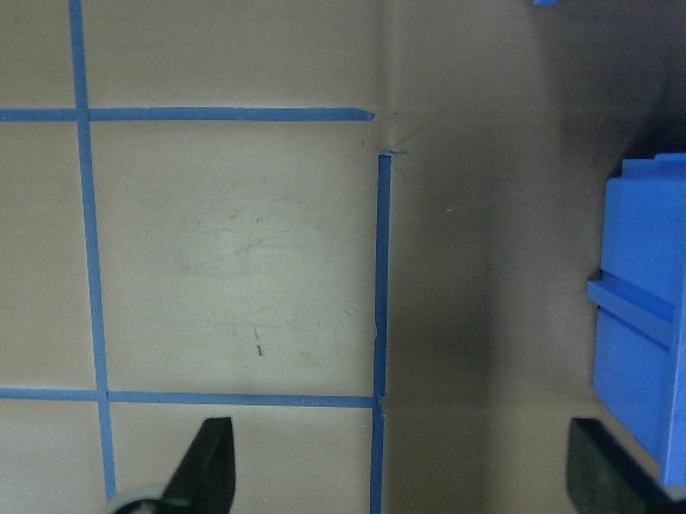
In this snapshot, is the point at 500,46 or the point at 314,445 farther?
the point at 314,445

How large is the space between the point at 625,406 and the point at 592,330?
7.1 cm

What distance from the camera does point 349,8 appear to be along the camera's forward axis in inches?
16.20

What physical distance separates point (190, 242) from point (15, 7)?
0.224 m

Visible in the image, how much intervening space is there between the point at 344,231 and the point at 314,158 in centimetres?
6.3

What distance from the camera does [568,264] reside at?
0.438 meters

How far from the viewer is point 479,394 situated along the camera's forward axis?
18.15 inches

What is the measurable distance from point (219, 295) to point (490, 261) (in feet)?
0.738

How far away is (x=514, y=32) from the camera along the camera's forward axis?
0.409 meters

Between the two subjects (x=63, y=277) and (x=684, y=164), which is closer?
(x=684, y=164)

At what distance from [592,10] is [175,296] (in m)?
0.396

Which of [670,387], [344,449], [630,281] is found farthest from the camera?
[344,449]

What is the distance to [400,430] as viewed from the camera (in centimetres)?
47.0

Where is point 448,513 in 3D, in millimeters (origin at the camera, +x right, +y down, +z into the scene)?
(93, 227, 482)

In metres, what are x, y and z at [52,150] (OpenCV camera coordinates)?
(-0.235, -0.086, 0.441)

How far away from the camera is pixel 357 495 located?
0.484m

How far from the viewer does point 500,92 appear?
41.7 cm

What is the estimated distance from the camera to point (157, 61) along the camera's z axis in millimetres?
425

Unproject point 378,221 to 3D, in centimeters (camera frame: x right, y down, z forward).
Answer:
(2.9, -2.9, 43.9)

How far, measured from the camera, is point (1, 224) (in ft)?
1.492

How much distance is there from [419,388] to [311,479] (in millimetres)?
127

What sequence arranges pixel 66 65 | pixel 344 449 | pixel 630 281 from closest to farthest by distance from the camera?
pixel 630 281 < pixel 66 65 < pixel 344 449

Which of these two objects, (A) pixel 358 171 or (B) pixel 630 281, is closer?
(B) pixel 630 281
